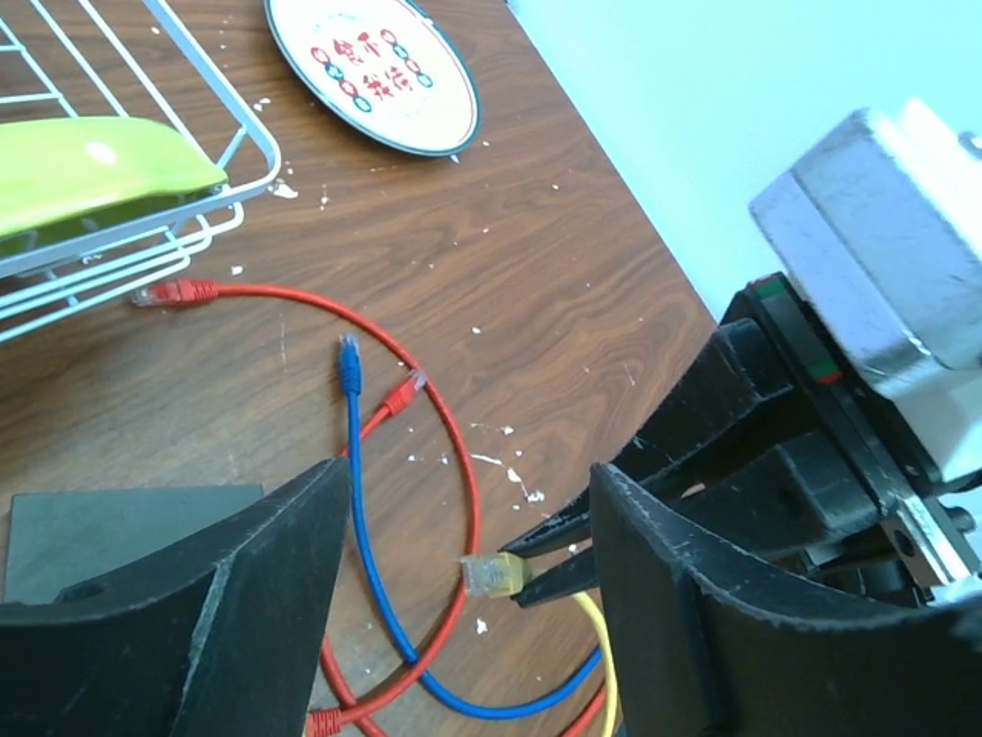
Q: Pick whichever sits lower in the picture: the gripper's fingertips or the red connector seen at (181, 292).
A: The gripper's fingertips.
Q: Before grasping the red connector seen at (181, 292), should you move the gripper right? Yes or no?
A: No.
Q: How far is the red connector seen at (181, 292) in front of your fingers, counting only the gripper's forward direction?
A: 17.2cm.
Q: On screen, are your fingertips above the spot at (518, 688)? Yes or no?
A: Yes.
